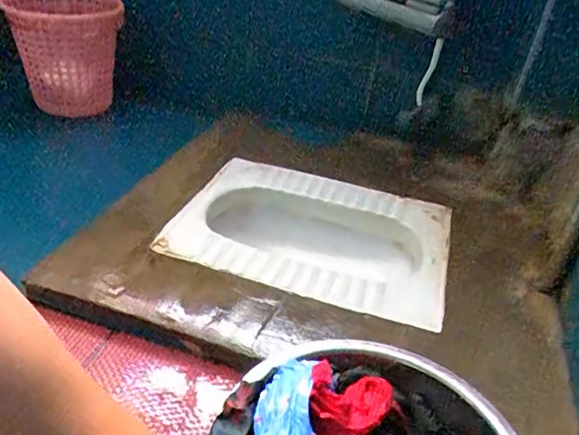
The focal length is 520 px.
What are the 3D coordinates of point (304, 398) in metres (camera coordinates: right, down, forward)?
(0.015, 0.175, 0.502)

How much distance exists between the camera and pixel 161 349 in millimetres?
744

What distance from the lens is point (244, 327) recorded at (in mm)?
767

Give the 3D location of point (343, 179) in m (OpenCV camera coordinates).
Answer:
(0.116, -0.082, 1.121)

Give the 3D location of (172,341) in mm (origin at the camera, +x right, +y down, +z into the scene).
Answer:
(-168, 179, 745)

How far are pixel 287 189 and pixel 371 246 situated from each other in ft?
0.691

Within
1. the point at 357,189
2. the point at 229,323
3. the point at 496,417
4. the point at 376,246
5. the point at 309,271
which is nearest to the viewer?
the point at 496,417

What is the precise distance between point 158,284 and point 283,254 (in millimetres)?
240

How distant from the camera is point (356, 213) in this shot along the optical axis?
100.0 centimetres

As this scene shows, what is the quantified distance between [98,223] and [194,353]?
0.979 ft

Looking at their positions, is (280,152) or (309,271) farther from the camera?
(280,152)

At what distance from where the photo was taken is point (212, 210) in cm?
113.1

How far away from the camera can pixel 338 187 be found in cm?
112.2

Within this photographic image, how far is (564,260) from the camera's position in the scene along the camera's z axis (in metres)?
0.833

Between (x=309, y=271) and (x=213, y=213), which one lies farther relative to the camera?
(x=213, y=213)

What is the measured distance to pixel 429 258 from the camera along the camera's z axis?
0.925m

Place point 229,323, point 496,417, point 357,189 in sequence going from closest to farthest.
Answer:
point 496,417
point 229,323
point 357,189

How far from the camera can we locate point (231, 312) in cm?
78.4

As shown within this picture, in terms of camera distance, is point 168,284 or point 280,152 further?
point 280,152

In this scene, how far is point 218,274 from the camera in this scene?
0.825m

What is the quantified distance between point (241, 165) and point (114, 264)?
388mm

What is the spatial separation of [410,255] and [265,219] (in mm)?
319

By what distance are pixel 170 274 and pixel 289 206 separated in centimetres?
33.5
